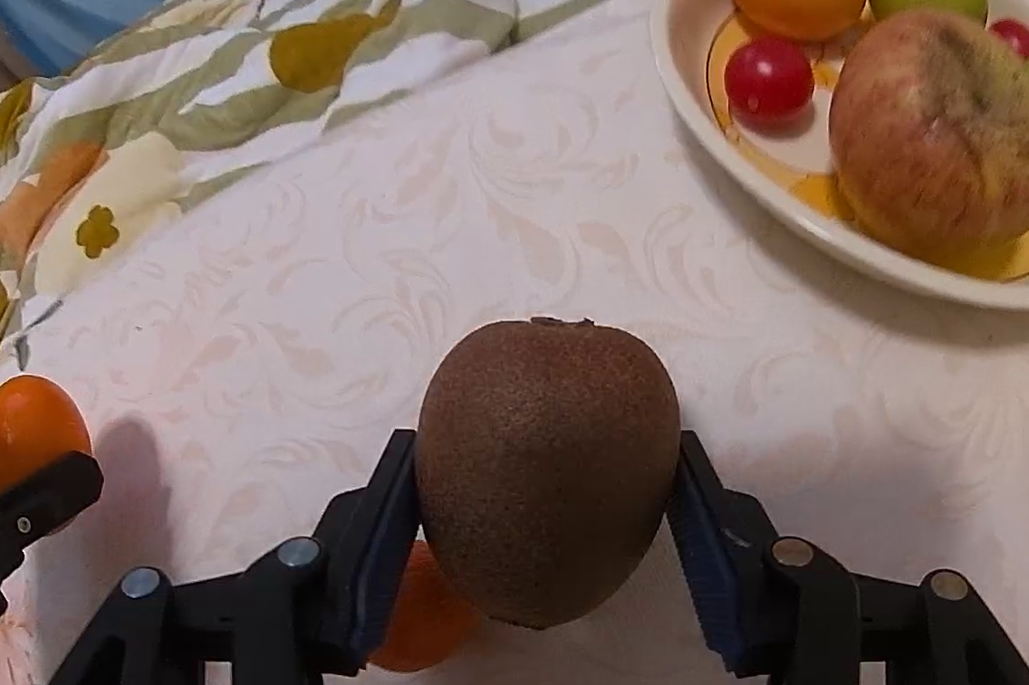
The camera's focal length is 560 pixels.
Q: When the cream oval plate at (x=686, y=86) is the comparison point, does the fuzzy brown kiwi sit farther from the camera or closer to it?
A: closer
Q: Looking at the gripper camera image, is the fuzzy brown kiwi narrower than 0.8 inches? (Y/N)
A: N
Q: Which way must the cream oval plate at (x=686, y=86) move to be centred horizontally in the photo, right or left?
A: left
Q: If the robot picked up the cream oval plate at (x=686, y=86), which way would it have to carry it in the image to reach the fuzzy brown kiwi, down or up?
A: down
